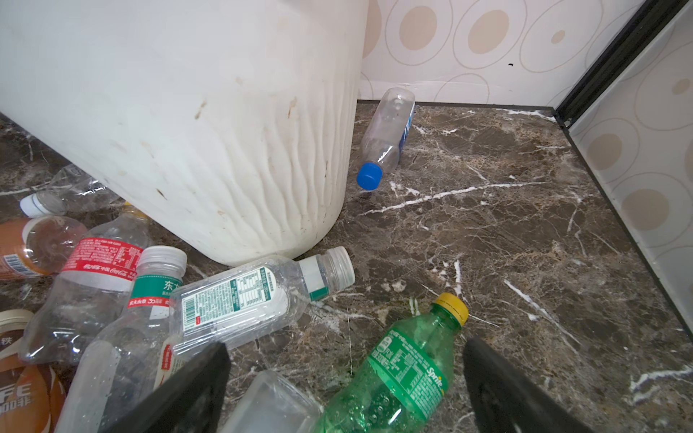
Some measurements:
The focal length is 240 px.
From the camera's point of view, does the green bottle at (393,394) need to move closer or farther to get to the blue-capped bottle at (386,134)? farther
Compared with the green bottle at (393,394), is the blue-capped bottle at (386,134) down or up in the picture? up
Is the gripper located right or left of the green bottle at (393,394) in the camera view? left
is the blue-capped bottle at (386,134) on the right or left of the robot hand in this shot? right
